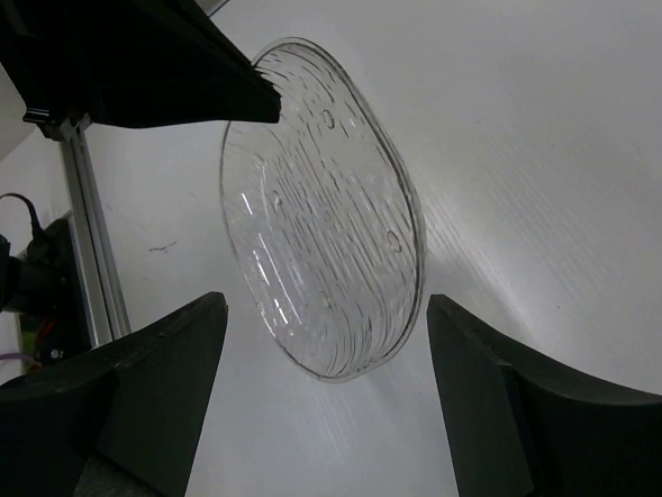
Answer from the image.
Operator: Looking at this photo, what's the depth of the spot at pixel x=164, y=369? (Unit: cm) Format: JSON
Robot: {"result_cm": 10}
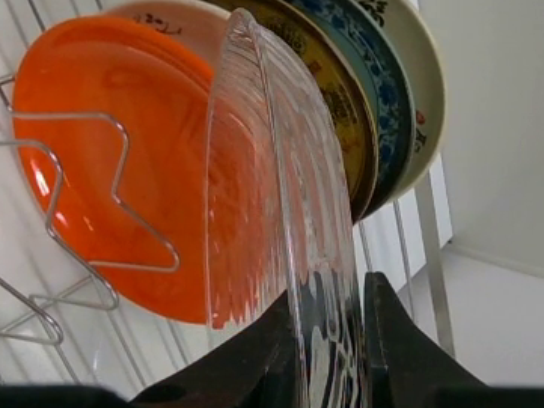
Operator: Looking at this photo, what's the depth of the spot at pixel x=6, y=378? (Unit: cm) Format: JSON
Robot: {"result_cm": 34}
